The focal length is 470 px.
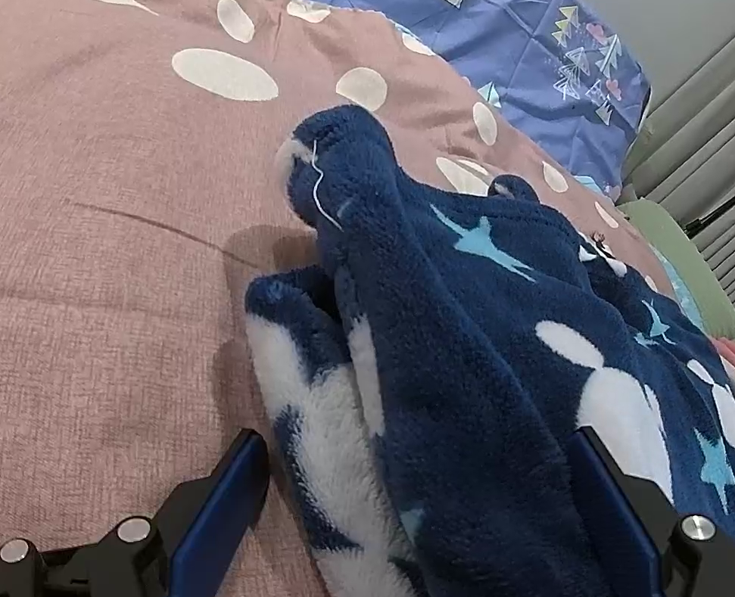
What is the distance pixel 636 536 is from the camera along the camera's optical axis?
0.065 meters

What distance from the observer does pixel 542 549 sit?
0.078m

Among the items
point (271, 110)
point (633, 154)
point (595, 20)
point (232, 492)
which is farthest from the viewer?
point (633, 154)

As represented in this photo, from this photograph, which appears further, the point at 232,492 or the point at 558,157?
the point at 558,157

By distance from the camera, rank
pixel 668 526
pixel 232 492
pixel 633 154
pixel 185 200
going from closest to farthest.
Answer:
pixel 668 526 → pixel 232 492 → pixel 185 200 → pixel 633 154

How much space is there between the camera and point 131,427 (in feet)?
0.324

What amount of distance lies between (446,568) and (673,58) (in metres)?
1.857

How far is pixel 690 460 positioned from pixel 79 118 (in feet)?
1.015

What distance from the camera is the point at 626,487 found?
3.04 inches

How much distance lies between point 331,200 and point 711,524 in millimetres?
113

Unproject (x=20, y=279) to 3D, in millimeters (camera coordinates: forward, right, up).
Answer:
(103, -97, 6)

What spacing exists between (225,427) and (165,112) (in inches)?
5.68

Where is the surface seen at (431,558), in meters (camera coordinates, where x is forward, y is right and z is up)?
(0.081, 0.012, -0.051)

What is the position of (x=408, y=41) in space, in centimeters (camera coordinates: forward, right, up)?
(64.5, 5.5, 40.1)

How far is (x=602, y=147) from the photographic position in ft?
3.872

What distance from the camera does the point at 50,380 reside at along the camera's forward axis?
93 millimetres

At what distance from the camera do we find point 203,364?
0.121 metres

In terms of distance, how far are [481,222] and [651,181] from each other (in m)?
1.635

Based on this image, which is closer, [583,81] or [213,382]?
[213,382]

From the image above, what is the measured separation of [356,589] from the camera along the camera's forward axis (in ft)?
0.290

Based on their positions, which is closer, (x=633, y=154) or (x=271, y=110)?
(x=271, y=110)

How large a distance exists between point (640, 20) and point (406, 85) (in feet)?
3.826

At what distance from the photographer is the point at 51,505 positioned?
7.6 centimetres
